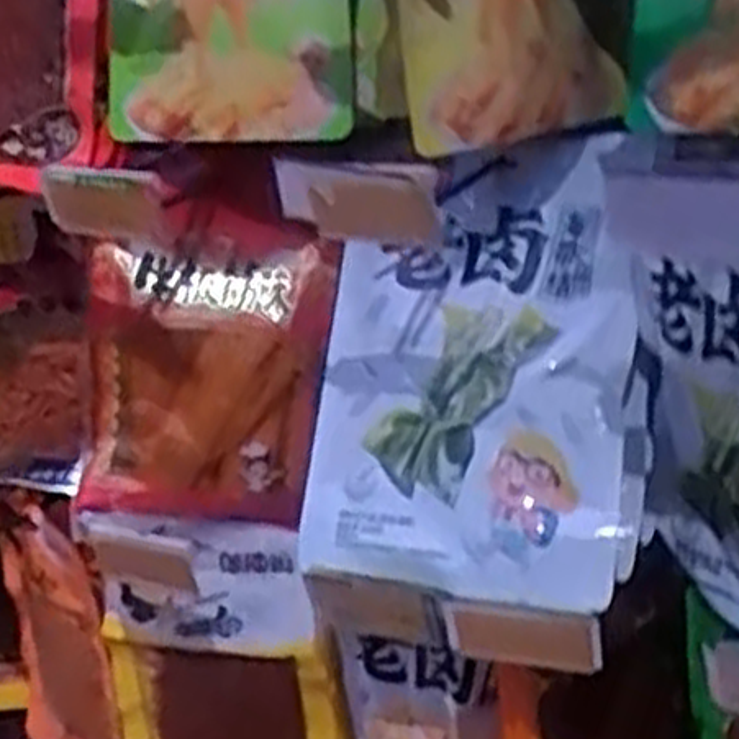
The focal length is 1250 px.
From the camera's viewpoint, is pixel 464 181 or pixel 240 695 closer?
pixel 464 181

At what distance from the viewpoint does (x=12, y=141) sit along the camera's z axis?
0.858 metres

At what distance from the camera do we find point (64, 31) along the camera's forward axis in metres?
0.847

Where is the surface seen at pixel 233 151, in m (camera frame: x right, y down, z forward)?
(-0.096, -0.155, 0.885)

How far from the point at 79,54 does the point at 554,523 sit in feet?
1.449

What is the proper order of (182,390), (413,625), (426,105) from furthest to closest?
1. (182,390)
2. (413,625)
3. (426,105)

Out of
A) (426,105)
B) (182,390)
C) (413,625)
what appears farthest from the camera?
(182,390)

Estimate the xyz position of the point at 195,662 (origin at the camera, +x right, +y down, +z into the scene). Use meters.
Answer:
(-0.127, 0.214, 0.931)

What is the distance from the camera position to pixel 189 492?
0.880 m

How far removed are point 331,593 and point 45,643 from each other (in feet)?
1.209

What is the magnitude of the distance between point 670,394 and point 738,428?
0.059 m

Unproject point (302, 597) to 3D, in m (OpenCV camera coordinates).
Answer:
(-0.047, 0.159, 0.887)

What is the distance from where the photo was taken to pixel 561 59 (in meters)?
0.721

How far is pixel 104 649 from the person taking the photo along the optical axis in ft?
3.172

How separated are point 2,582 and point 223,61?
0.555 m

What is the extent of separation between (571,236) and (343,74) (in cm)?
17.5

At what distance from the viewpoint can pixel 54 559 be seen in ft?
3.171

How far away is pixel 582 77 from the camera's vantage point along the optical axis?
74.5 cm

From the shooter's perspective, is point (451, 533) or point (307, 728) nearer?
point (451, 533)

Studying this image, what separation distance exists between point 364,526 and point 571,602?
5.40 inches

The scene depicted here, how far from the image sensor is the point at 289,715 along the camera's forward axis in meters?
0.924

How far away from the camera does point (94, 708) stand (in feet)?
3.325

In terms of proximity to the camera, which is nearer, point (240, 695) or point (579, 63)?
point (579, 63)
